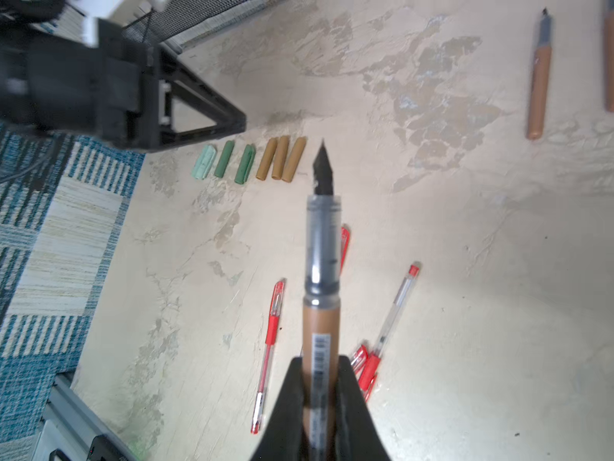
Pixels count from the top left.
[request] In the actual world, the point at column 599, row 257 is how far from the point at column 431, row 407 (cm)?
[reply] 16.2 cm.
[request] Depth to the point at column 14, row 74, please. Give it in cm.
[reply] 15.3 cm.
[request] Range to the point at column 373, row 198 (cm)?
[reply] 27.9 cm.
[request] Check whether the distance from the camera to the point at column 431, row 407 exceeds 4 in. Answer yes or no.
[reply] Yes.
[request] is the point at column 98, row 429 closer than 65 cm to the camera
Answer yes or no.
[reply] Yes.
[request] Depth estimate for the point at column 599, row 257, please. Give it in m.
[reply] 0.176 m.
